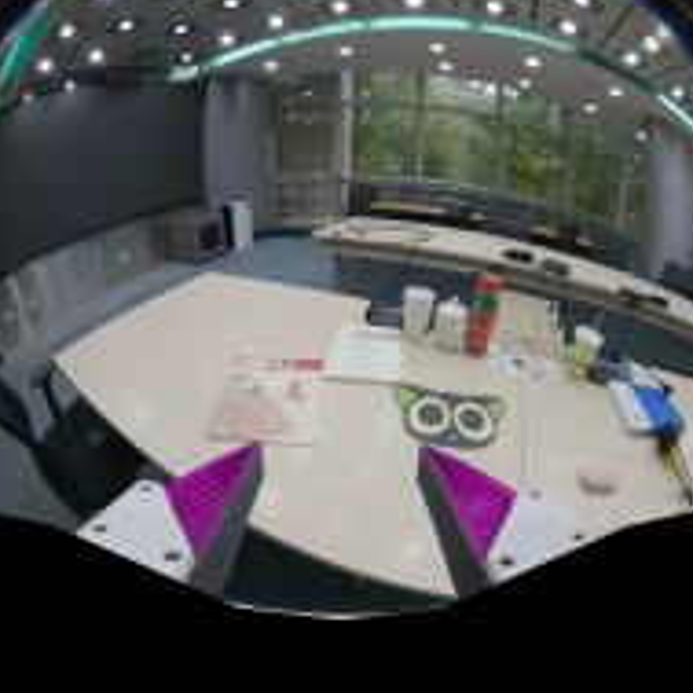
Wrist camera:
Question: So how far is the surface at <595, 221> from the long pale table at <152, 379>? Round it.
Answer: around 6.2 m

Question: So how far is the surface at <364, 592> from the red-and-white printed sheet at <269, 397>? Round it.
Answer: around 0.9 m

Question: So how far is the surface at <331, 269> from the surface at <416, 137>? Round it.
Answer: around 2.9 m

Question: So how far is the surface at <313, 555> from the surface at <280, 214>? Round it.
Answer: around 5.9 m

Question: Estimate the camera's range to the red-and-white printed sheet at <269, 397>. Round it.
Answer: around 0.7 m

Question: What distance separates the surface at <566, 232> from the camera? Round it.
Answer: around 2.4 m

Question: What's the distance to the surface at <416, 137> from the camera position? Round it.
Answer: around 4.3 m

Question: When you look at this picture and think about how far things are from the camera, which would you say is nearer, the long pale table at <152, 379> or the surface at <331, 269>?
Answer: the long pale table at <152, 379>

